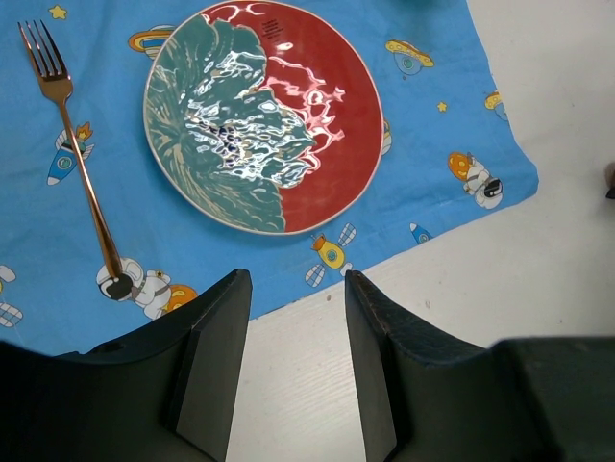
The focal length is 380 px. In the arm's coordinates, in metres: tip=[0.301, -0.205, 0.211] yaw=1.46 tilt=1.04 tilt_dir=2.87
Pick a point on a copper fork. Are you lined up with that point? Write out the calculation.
Copper fork: at (54, 82)
Going straight down, the gripper lands at: (245, 283)
Error right in the image ≈ -0.160 m
Error up in the image ≈ 0.164 m
Image right, in the arm's axes = (cos(yaw), sin(yaw)) = (cos(1.46), sin(1.46)) = (0.111, 0.994)
Image up, in the arm's axes = (-sin(yaw), cos(yaw)) = (-0.994, 0.111)
Move = error right * image right + error up * image up = -0.160 * (0.111, 0.994) + 0.164 * (-0.994, 0.111) = (-0.181, -0.141) m
New position = tip + move = (0.301, -0.205) + (-0.181, -0.141) = (0.120, -0.346) m
Distance to move = sqrt((-0.181)^2 + (-0.141)^2) = 0.229 m
Lined up (within 0.02 m)? 0.229 >= 0.02, so no
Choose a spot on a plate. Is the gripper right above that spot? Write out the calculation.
Plate: at (263, 113)
Going straight down, the gripper lands at: (245, 283)
Error right in the image ≈ 0.013 m
Error up in the image ≈ 0.155 m
Image right, in the arm's axes = (cos(yaw), sin(yaw)) = (cos(1.46), sin(1.46)) = (0.111, 0.994)
Image up, in the arm's axes = (-sin(yaw), cos(yaw)) = (-0.994, 0.111)
Move = error right * image right + error up * image up = 0.013 * (0.111, 0.994) + 0.155 * (-0.994, 0.111) = (-0.153, 0.030) m
New position = tip + move = (0.301, -0.205) + (-0.153, 0.030) = (0.148, -0.175) m
Distance to move = sqrt((-0.153)^2 + 0.030^2) = 0.156 m
Lined up (within 0.02 m)? 0.156 >= 0.02, so no
